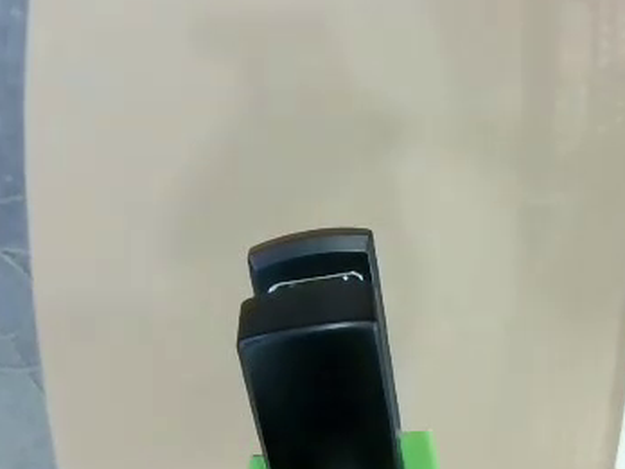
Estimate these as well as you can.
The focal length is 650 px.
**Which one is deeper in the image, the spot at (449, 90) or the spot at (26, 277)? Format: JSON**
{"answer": "spot at (26, 277)"}

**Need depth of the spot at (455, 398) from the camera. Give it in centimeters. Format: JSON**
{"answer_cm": 45.0}

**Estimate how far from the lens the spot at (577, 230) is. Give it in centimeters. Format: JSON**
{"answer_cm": 43.2}

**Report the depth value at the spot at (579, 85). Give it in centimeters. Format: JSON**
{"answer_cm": 41.5}

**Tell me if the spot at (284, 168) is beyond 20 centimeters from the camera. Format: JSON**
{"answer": true}

